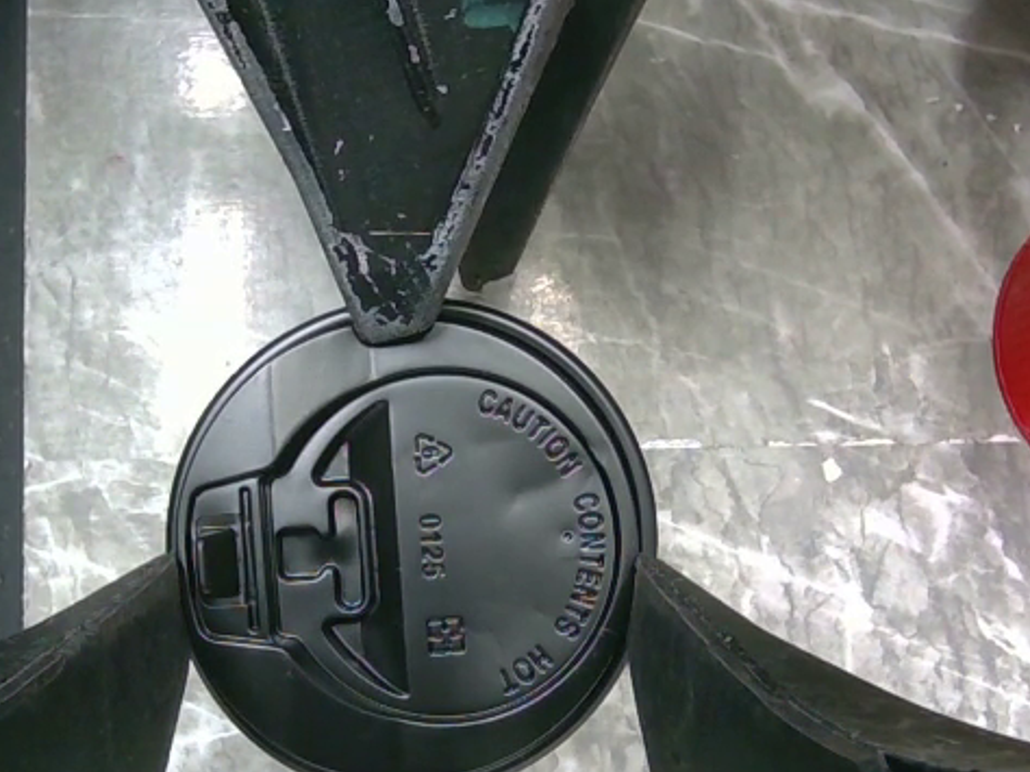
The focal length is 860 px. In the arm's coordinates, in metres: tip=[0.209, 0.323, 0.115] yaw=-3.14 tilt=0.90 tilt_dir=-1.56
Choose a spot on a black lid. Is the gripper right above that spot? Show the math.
Black lid: at (409, 523)
Spot straight below the gripper: (407, 579)
Offset right in the image ≈ 0.000 m
Offset up in the image ≈ 0.010 m
Image right, in the arm's axes = (cos(yaw), sin(yaw)) = (cos(-3.14), sin(-3.14)) = (-1.000, -0.002)
Image up, in the arm's axes = (-sin(yaw), cos(yaw)) = (0.002, -1.000)
Move = offset right · image right + offset up · image up = 0.000 · (-1.000, -0.002) + 0.010 · (0.002, -1.000) = (0.000, -0.010) m
New position = tip + move = (0.209, 0.323) + (0.000, -0.010) = (0.209, 0.313) m
Length of the move = √(0.000² + (-0.010)²) = 0.010 m
Lined up (within 0.02 m)? 0.010 < 0.02, so yes
